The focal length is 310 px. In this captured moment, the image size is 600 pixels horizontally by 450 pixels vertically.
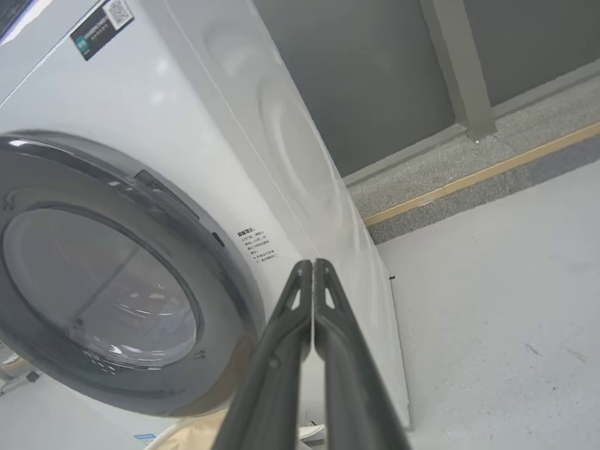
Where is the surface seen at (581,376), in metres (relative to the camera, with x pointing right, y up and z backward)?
(0.482, -0.258, -0.466)

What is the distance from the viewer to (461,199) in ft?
3.281

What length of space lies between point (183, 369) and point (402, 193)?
2.970ft

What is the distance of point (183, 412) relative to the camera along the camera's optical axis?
1.648 feet

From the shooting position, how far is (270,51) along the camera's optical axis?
2.140 ft

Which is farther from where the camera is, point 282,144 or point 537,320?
point 537,320

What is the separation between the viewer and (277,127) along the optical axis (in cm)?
49.4

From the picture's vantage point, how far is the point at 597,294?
569 mm

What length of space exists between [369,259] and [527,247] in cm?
42.2

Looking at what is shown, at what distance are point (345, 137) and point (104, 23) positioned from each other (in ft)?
3.709

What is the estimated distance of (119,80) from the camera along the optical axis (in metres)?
0.314

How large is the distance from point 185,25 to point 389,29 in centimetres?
105.0

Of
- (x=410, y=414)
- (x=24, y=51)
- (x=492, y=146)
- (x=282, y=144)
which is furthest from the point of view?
(x=492, y=146)

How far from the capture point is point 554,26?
3.483 ft

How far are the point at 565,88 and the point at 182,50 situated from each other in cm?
139.6

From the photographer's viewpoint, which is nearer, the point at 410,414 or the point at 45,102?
the point at 45,102

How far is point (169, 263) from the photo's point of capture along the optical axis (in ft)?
1.242

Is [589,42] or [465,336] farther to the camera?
[589,42]

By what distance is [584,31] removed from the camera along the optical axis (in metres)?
1.052

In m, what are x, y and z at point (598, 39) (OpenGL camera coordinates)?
(1.084, 0.680, -1.054)

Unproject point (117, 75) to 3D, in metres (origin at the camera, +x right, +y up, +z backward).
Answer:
(-0.177, 0.144, -0.313)

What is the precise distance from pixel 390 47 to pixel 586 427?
1243mm

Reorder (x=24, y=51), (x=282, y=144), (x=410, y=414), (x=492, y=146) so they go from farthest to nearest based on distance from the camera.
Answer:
(x=492, y=146)
(x=410, y=414)
(x=282, y=144)
(x=24, y=51)
